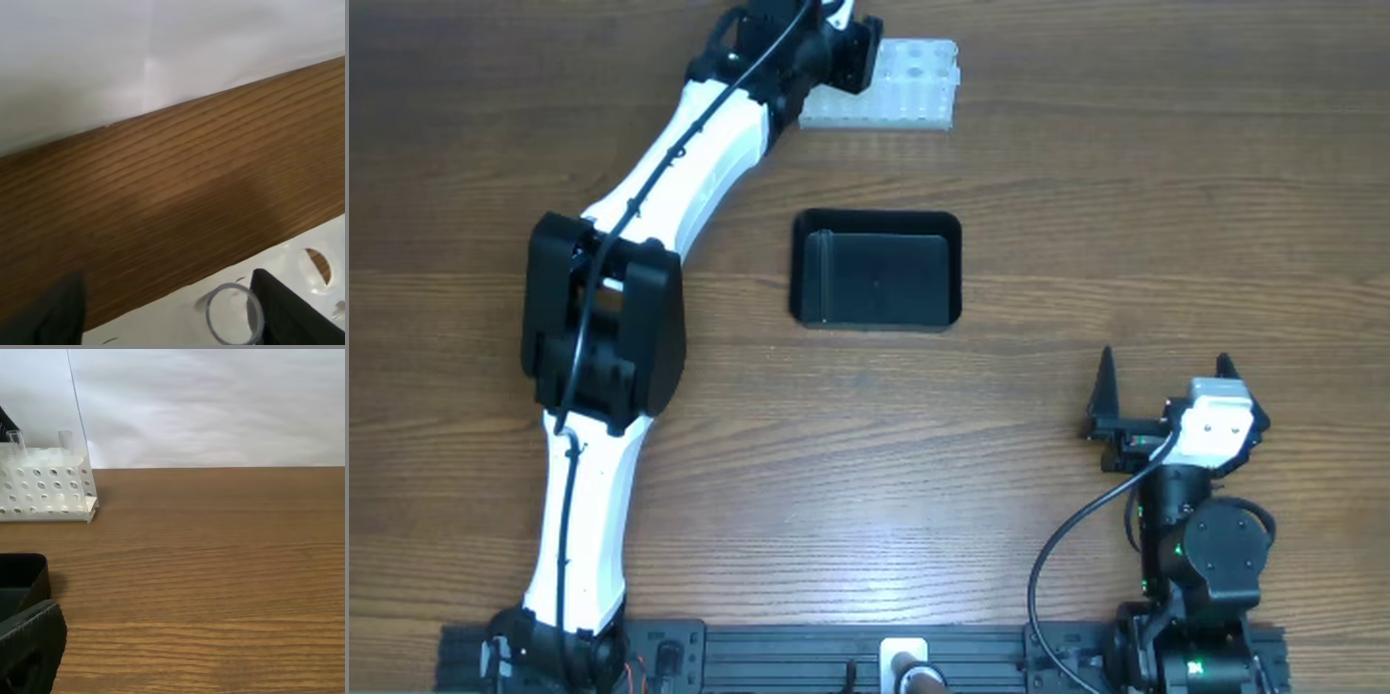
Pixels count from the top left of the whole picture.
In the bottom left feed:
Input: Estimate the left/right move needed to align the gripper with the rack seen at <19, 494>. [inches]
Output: 11.5 inches left
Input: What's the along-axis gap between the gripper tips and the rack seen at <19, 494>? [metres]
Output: 0.295 metres
